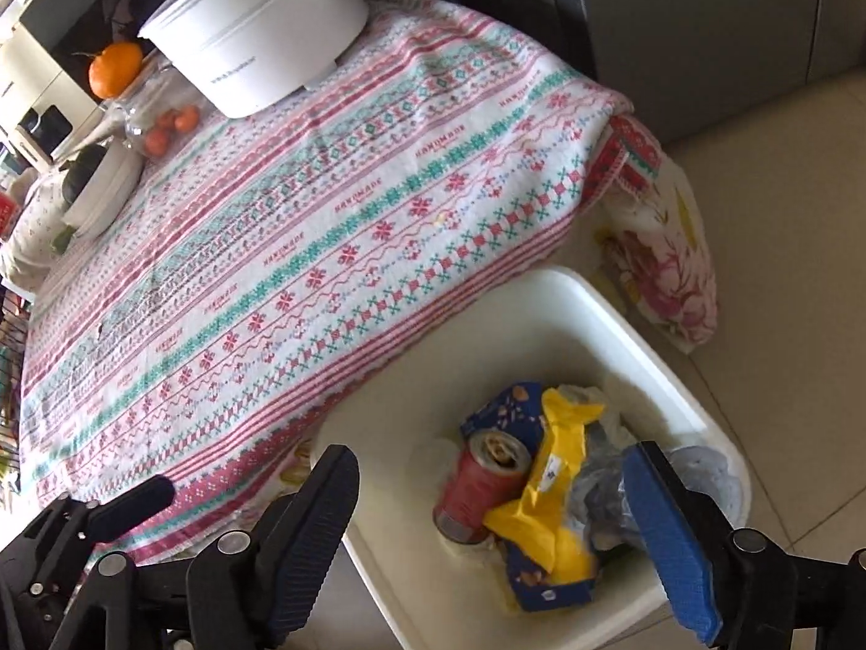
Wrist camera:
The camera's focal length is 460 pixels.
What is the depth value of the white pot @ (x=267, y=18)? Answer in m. 0.330 m
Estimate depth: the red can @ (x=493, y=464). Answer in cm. 33.6 cm
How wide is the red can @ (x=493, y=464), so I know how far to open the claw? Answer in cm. 4.6 cm
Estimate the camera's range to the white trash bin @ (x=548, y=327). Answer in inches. 14.1 in
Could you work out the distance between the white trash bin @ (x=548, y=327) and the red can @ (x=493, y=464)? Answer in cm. 11.3 cm
